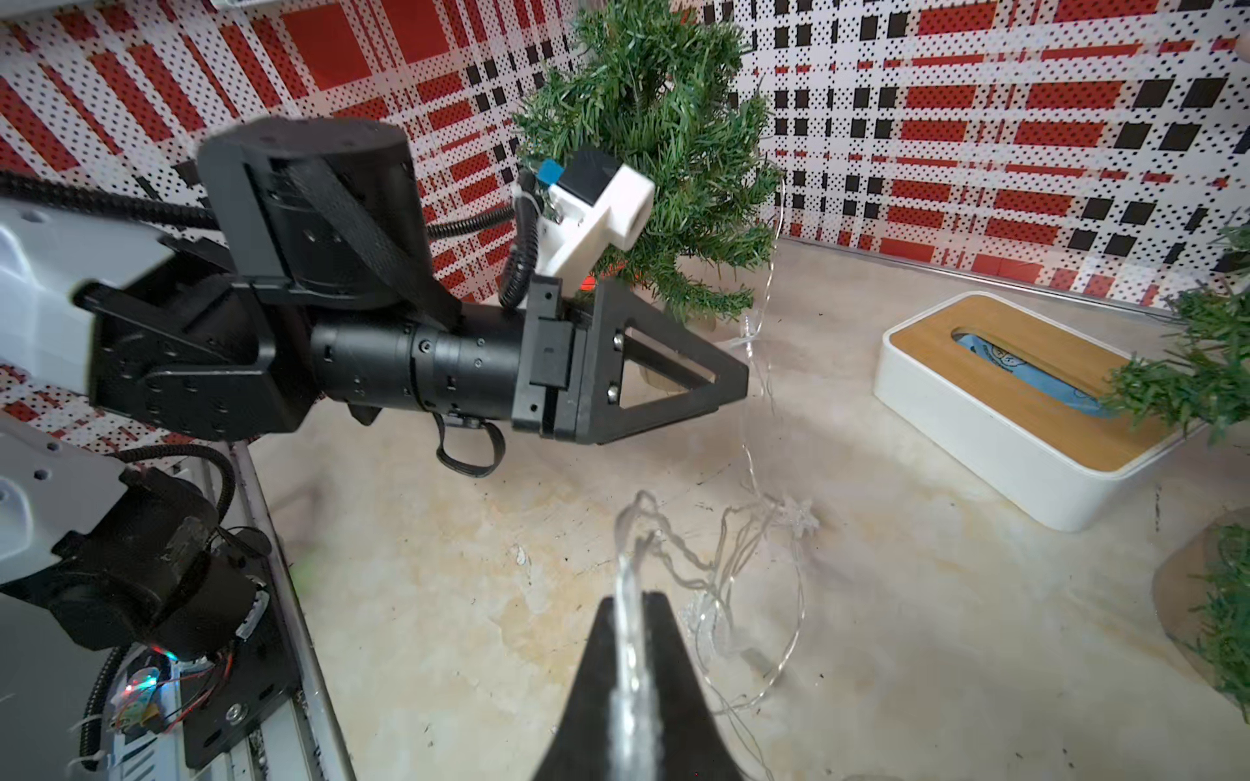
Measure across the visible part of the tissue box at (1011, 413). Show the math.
Actual size ≈ 13.7 cm
Endpoints: (969, 468), (1075, 331)
Size in the image = √((1075 − 969)² + (468 − 331)²) = 173 px
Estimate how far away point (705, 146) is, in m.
0.32
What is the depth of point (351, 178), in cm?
15.4
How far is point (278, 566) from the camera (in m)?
0.41
